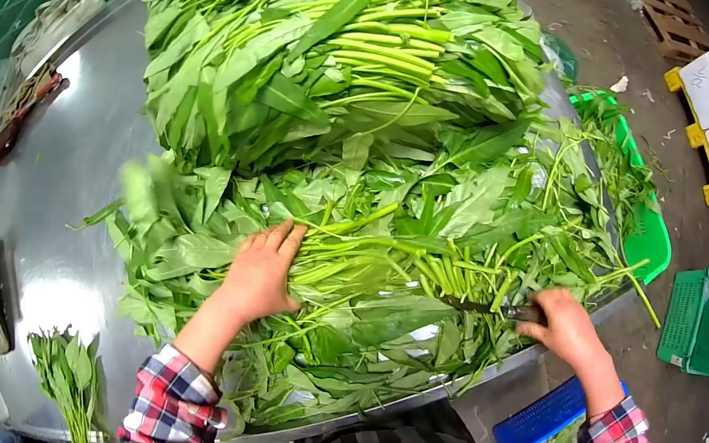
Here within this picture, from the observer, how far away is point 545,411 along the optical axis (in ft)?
3.065

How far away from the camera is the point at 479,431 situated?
1084 mm

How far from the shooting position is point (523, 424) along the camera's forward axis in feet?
3.156

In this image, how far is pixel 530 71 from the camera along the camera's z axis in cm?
28.9

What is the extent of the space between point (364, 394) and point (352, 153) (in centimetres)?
31.9

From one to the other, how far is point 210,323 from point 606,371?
1.493 ft

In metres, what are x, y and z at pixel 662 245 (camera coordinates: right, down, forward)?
(1.264, 0.086, 0.875)

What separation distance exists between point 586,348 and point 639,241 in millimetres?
1223

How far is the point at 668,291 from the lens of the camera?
1.028 metres

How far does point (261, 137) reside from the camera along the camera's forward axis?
1.099ft

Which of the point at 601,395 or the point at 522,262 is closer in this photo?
the point at 601,395

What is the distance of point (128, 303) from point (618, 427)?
74.1 cm

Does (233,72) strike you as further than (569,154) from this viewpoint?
No

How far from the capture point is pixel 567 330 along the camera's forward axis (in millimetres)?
318

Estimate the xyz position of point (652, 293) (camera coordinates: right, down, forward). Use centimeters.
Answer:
(138.8, 33.2, 100.0)

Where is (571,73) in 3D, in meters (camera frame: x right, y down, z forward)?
(0.698, -0.510, 0.812)

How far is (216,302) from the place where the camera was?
30.9 cm

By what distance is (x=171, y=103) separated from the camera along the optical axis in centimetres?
32.2

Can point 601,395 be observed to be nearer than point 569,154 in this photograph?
Yes

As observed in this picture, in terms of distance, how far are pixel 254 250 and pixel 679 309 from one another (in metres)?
1.858

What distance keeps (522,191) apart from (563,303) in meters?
0.170
